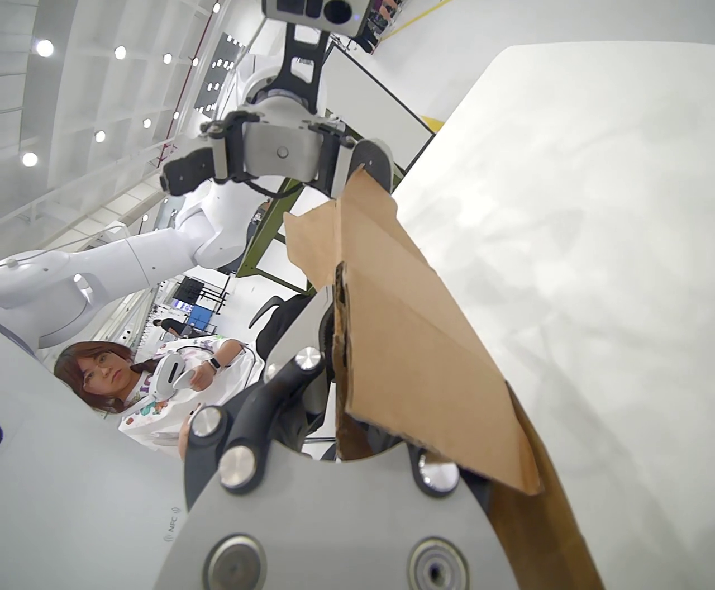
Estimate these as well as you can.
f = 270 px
Q: Out of pixel <491, 233> and pixel <144, 311>, which one is the farther away?
(A) pixel <491, 233> (B) pixel <144, 311>
A: (B) pixel <144, 311>
Q: Are the camera and pixel <550, 384> separated by more than 20 inches?
(A) Yes (B) No
A: (B) No
Q: is pixel <381, 133> behind pixel <302, 179> depth-wise
(A) No (B) Yes
A: (B) Yes
Q: What's the distance from my viewpoint to pixel <446, 156>?
(A) 54 inches (B) 31 inches (C) 91 inches (D) 18 inches
A: (D) 18 inches
Q: distance camera pixel <182, 50>
(A) 205 inches (B) 301 inches
A: (A) 205 inches
